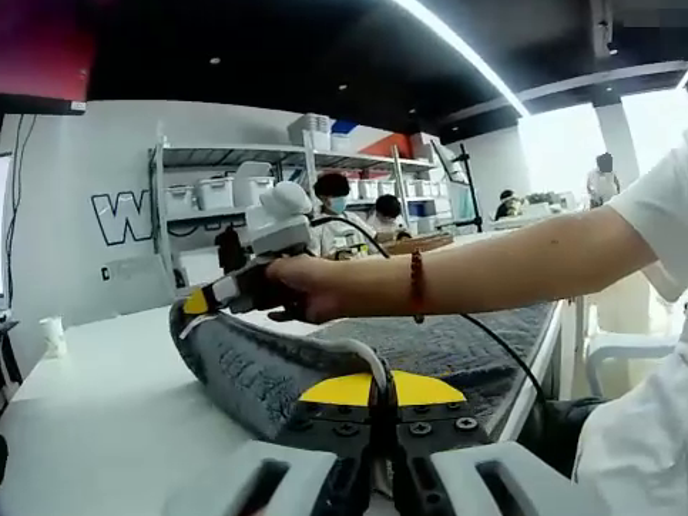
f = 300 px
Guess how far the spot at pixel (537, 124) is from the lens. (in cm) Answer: Around 461.3 cm.
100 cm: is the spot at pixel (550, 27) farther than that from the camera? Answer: yes
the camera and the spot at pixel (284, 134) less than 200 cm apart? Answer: no
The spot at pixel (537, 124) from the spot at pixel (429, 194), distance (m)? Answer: ~2.981 m
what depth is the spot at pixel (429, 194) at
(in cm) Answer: Somewhere near 444.3 cm.
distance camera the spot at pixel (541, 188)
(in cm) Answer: The spot at pixel (541, 188) sits about 479.6 cm away.
